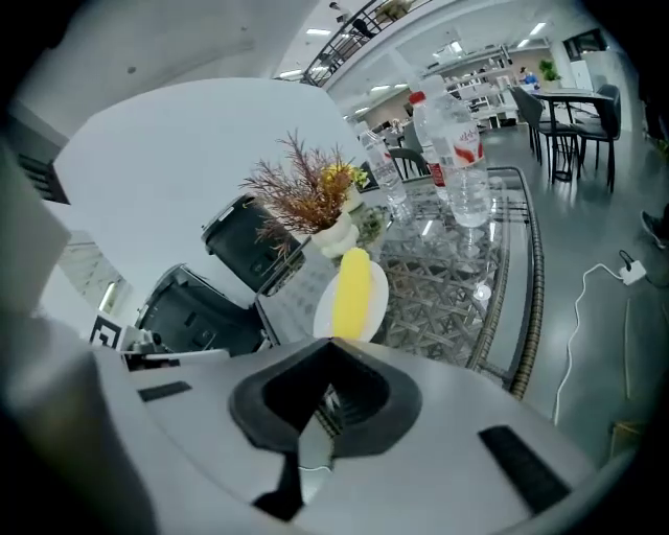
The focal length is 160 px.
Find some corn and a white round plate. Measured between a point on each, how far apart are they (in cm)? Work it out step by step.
Corn: at (353, 286), depth: about 22.6 cm
White round plate: at (379, 283), depth: about 23.4 cm
Offset in the image plane: about 4.1 cm
Depth offset = 23.4 - 22.6 = 0.8 cm
Total distance = sqrt(offset in the image plane^2 + depth offset^2) = sqrt(4.1^2 + 0.8^2) = 4.2 cm
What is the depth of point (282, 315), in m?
0.365
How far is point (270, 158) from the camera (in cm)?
175.3
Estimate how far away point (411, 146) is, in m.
0.975
